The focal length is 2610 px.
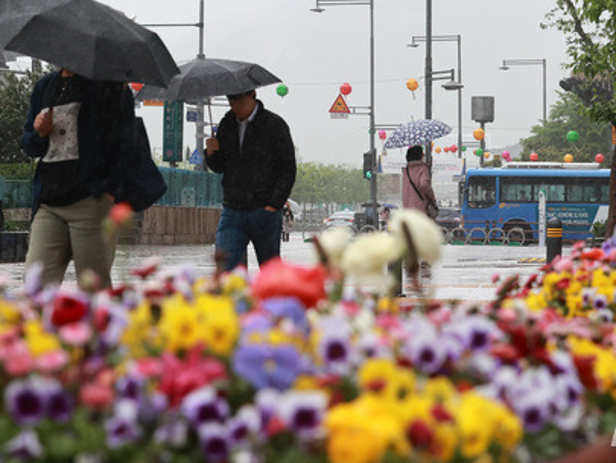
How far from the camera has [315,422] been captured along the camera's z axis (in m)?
3.34

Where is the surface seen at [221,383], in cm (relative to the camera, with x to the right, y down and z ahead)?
(-12, 21, 364)

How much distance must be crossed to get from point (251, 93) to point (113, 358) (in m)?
12.6

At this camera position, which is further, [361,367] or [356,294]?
[356,294]

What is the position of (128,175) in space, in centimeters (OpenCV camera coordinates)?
(-85, -26, 1245)

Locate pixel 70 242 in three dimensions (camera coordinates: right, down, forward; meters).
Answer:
(-1.13, 0.05, 12.47)

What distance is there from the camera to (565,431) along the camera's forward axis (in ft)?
13.4

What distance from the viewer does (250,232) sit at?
15711 mm

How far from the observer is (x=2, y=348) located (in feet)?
12.4

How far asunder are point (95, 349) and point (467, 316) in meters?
1.16

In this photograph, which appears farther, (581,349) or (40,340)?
(581,349)

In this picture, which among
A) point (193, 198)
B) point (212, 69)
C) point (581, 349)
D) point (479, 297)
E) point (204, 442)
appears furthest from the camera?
point (193, 198)

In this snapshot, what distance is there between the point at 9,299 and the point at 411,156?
2496 centimetres

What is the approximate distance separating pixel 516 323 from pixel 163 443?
1.62 meters

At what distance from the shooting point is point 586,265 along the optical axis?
8.60 m

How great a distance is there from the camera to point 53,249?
12382mm

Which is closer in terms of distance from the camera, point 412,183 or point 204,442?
point 204,442

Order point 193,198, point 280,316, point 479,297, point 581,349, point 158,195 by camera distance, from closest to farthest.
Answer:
point 280,316
point 581,349
point 158,195
point 479,297
point 193,198

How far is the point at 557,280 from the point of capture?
850cm

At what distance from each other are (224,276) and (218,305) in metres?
1.56

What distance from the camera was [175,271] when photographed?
549cm

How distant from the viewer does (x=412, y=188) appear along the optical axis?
2951cm

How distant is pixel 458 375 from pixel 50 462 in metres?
0.92
